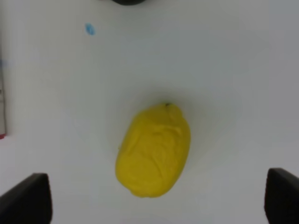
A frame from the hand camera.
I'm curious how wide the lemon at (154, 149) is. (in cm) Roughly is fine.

6 centimetres

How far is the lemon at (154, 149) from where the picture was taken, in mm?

233 millimetres

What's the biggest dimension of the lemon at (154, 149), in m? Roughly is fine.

0.09 metres

